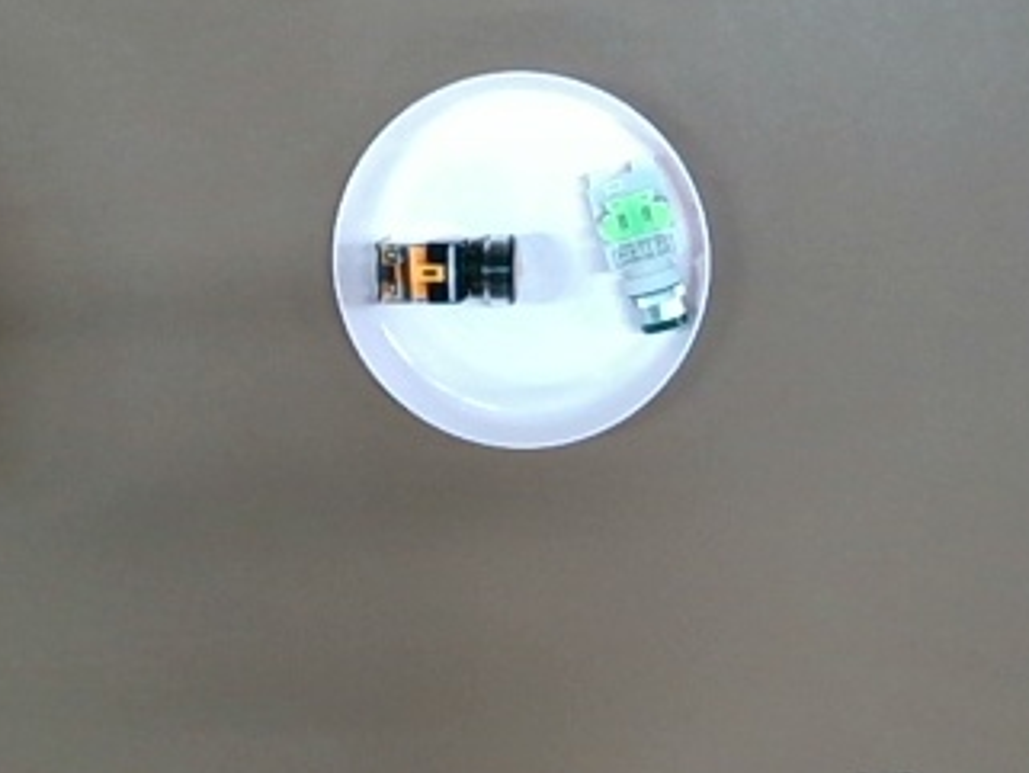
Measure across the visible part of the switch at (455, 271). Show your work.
Real span ≈ 7.2 cm
Edge pixels: (373, 271), (514, 271)
Span in the image = 514 − 373 = 141 px
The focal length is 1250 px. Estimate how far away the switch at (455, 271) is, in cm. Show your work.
Depth = focal length × real span / span in the image = 1250 × 7.2 / 141 = 63.8 cm
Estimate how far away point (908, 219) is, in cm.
61.1
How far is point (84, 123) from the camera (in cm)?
62.2
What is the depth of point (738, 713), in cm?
66.4
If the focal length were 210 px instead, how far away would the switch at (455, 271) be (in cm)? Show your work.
Depth = focal length × real span / span in the image = 210 × 7.2 / 141 = 10.7 cm
